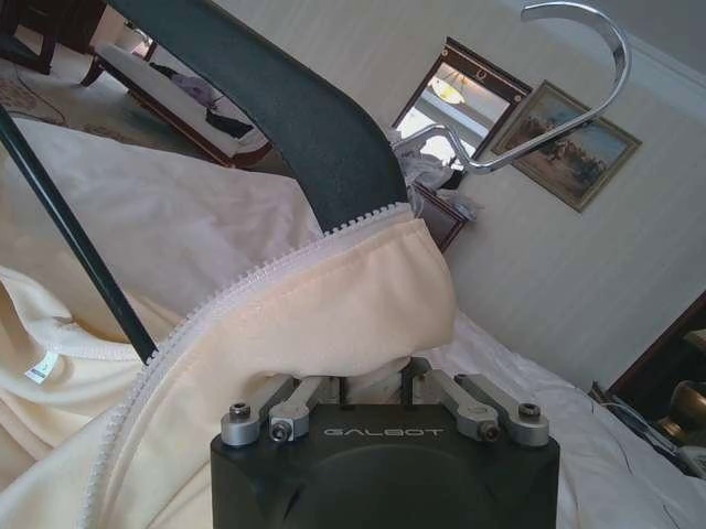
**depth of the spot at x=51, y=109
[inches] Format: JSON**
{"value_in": 101.9}

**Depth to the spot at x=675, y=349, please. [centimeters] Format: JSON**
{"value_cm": 297.7}

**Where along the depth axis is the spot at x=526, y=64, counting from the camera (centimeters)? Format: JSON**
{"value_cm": 320.4}

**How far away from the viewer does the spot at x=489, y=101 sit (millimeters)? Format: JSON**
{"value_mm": 3261}

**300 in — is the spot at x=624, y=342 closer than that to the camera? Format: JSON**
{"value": true}

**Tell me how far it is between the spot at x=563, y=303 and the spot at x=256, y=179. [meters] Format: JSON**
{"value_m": 2.819}

